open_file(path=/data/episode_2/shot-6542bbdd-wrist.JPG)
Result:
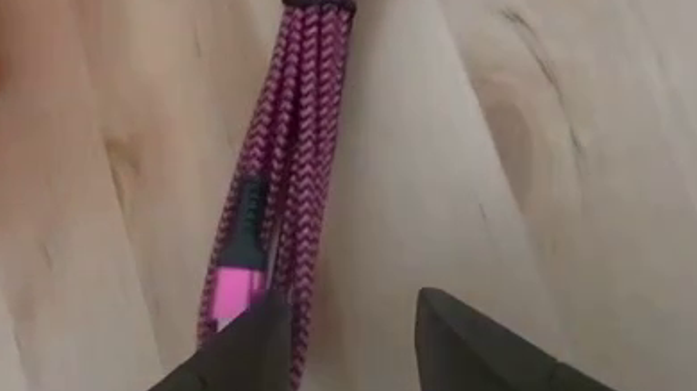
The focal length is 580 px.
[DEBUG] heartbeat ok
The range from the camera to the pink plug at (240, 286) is 11 cm.
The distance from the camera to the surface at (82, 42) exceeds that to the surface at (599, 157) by 4 cm.
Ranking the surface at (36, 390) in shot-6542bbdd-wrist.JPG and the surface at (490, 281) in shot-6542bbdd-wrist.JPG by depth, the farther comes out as the surface at (36, 390) in shot-6542bbdd-wrist.JPG.
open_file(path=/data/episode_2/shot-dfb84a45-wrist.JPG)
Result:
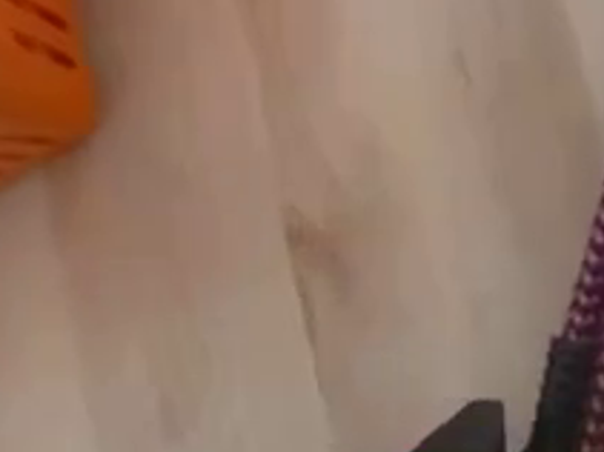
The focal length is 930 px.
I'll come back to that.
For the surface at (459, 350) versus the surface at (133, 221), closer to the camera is the surface at (459, 350).
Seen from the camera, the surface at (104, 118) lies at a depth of 17 cm.
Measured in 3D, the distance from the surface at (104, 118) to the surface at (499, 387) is 8 cm.
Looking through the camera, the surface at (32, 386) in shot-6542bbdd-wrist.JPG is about 15 cm away.
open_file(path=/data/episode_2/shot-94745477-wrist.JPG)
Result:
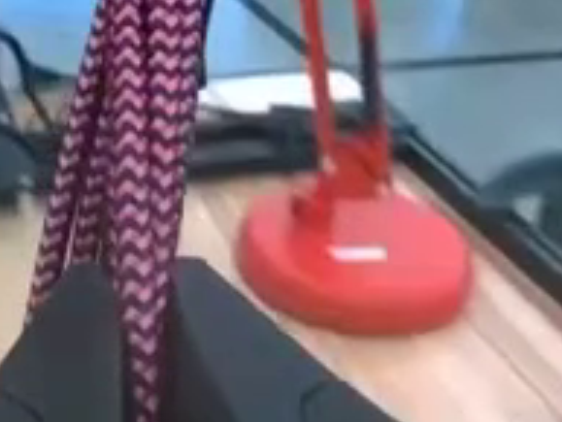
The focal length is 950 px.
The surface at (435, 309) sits 61 cm from the camera.
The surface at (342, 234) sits 64 cm from the camera.
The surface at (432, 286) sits 61 cm from the camera.
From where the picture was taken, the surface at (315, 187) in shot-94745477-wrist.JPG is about 63 cm away.
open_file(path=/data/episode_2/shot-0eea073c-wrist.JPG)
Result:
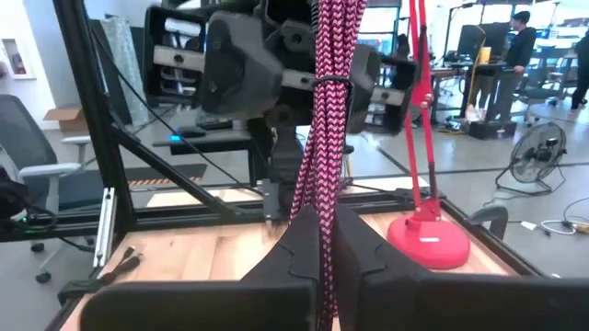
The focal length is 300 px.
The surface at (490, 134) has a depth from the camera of 415 cm.
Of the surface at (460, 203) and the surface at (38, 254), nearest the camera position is the surface at (38, 254).
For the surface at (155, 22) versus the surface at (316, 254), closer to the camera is the surface at (316, 254).
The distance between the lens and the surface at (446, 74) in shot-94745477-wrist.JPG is 336 cm.
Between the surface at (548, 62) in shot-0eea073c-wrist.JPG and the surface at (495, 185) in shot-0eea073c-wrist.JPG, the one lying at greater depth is the surface at (548, 62) in shot-0eea073c-wrist.JPG.
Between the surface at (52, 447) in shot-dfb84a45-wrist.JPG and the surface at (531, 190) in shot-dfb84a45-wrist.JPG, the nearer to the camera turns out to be the surface at (531, 190) in shot-dfb84a45-wrist.JPG.
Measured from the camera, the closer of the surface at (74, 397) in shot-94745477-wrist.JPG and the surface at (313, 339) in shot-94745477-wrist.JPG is the surface at (74, 397) in shot-94745477-wrist.JPG.
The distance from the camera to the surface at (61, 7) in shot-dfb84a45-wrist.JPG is 16 cm.
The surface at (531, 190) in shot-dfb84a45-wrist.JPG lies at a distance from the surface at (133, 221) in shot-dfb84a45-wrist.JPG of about 7 cm.
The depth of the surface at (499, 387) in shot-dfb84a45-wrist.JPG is 12 cm.
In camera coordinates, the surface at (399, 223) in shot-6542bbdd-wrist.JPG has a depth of 12 cm.
